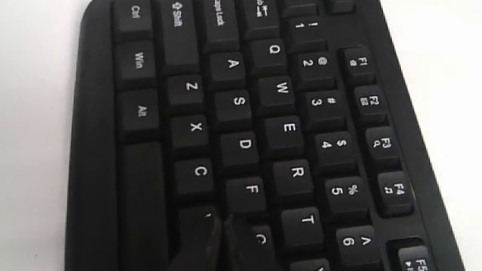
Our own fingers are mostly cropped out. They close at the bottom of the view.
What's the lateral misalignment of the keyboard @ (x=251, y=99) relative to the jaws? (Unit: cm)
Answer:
1.4 cm to the right
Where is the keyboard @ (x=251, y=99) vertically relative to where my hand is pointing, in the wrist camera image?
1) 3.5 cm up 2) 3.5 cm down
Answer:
1)
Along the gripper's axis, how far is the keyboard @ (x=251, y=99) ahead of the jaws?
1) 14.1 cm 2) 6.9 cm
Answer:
2)
